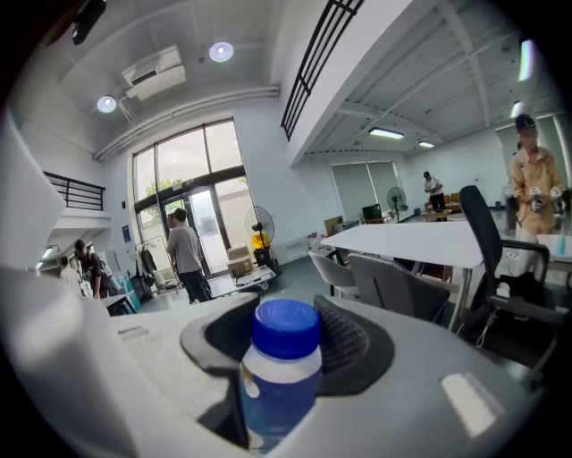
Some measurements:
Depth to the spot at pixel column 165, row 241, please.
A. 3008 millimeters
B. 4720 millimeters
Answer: A. 3008 millimeters
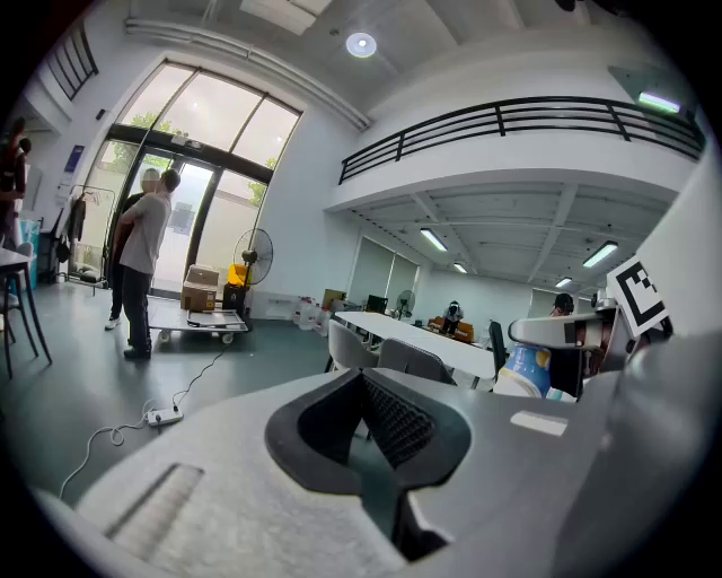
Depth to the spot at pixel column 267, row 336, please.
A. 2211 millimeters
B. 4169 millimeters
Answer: A. 2211 millimeters
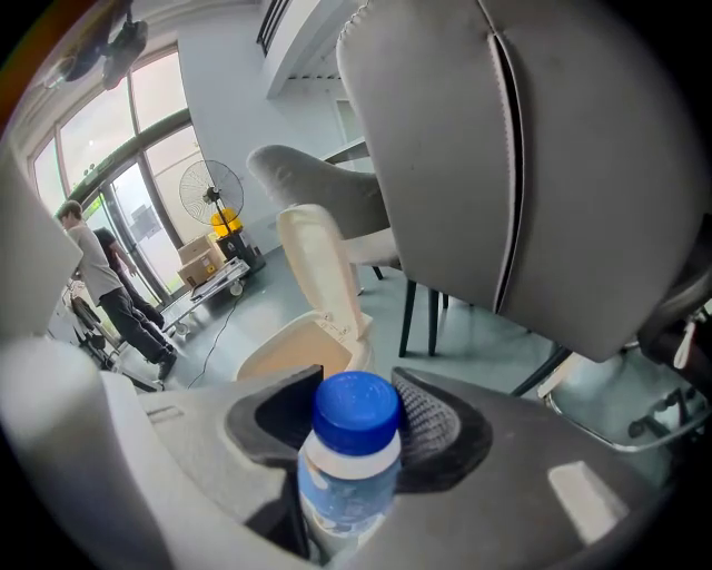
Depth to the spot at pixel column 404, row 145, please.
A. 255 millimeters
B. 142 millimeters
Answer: B. 142 millimeters
